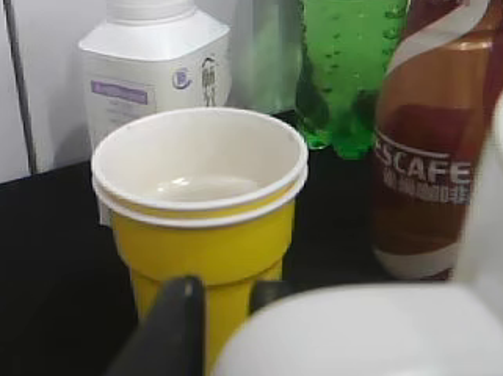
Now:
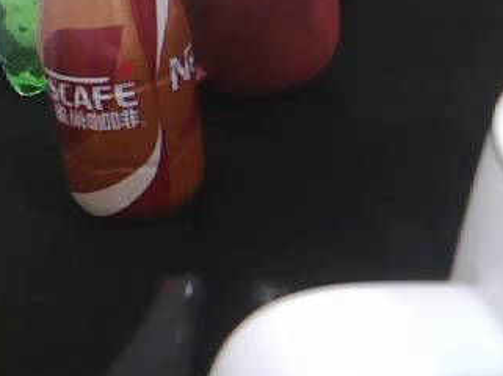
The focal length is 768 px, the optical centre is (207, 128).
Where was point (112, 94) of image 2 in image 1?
[447, 170]
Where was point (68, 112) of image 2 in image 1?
[398, 177]
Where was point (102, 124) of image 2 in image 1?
[430, 195]
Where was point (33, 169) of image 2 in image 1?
[330, 221]
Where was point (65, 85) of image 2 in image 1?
[401, 154]
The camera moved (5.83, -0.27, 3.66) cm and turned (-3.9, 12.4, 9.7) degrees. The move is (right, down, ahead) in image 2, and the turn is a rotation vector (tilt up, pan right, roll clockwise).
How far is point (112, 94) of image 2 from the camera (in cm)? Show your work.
Match in image 1: (447, 170)
Lens distortion: small
With the camera's turn undone = (447, 170) rotated by (3.9, -12.4, -9.7) degrees = (273, 91)
Shift in x = 273 − 112 = 161 px
Pixels from centre = 273 − 207 = 66 px
Depth = (focal length × move right − pixels from centre × move ahead) ÷ shift = (768 × 5.83 − 66 × 3.66) ÷ 161 = (4477.44 − 241.56) ÷ 161 = 4235.88 ÷ 161 = 26.3 cm
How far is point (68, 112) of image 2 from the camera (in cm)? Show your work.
Match in image 1: (398, 177)
Lens distortion: small
With the camera's turn undone = (398, 177) rotated by (3.9, -12.4, -9.7) degrees = (230, 106)
Shift in x = 230 − 68 = 162 px
Pixels from centre = 230 − 207 = 23 px
Depth = (focal length × move right − pixels from centre × move ahead) ÷ shift = (768 × 5.83 − 23 × 3.66) ÷ 162 = (4477.44 − 84.18) ÷ 162 = 4393.26 ÷ 162 = 27.1 cm
